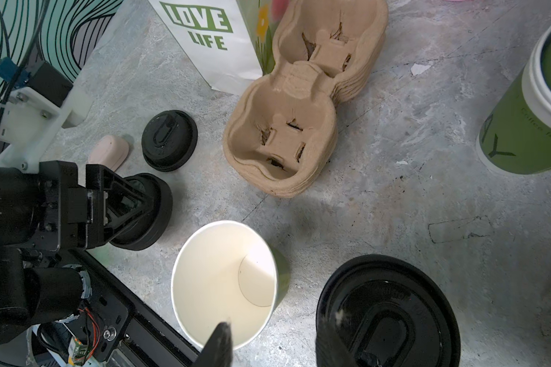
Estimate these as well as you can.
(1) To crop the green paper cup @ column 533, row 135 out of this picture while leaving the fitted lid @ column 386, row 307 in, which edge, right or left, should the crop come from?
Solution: right
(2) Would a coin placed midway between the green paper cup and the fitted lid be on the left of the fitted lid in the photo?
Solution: no
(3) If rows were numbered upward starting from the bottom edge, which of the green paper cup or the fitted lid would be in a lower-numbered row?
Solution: the fitted lid
